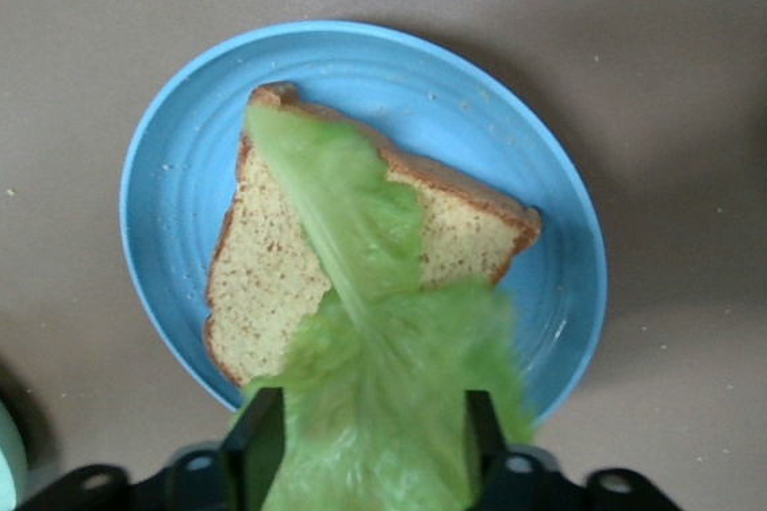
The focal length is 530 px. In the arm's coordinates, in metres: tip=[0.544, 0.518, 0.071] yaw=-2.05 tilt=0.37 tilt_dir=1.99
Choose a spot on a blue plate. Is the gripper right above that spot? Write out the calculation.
Blue plate: at (452, 115)
Spot straight below the gripper: (377, 417)
Offset right in the picture ≈ 0.013 m
Offset up in the picture ≈ 0.083 m
Picture right, in the arm's axes = (cos(yaw), sin(yaw)) = (cos(-2.05), sin(-2.05)) = (-0.461, -0.887)
Picture up, in the arm's axes = (-sin(yaw), cos(yaw)) = (0.887, -0.461)
Move = offset right × picture right + offset up × picture up = 0.013 × (-0.461, -0.887) + 0.083 × (0.887, -0.461) = (0.068, -0.050) m
Goal = tip + move = (0.544, 0.518) + (0.068, -0.050) = (0.612, 0.468) m
Distance to move = √(0.068² + (-0.050)²) = 0.084 m
Lined up (within 0.02 m)? 0.084 ≥ 0.02, so no
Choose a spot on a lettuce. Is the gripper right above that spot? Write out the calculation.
Lettuce: at (383, 365)
Spot straight below the gripper: (377, 417)
Offset right in the picture ≈ 0.001 m
Offset up in the picture ≈ 0.015 m
Picture right, in the arm's axes = (cos(yaw), sin(yaw)) = (cos(-2.05), sin(-2.05)) = (-0.461, -0.887)
Picture up, in the arm's axes = (-sin(yaw), cos(yaw)) = (0.887, -0.461)
Move = offset right × picture right + offset up × picture up = 0.001 × (-0.461, -0.887) + 0.015 × (0.887, -0.461) = (0.013, -0.008) m
Goal = tip + move = (0.544, 0.518) + (0.013, -0.008) = (0.557, 0.510) m
Distance to move = √(0.013² + (-0.008)²) = 0.015 m
Lined up (within 0.02 m)? 0.015 < 0.02, so yes
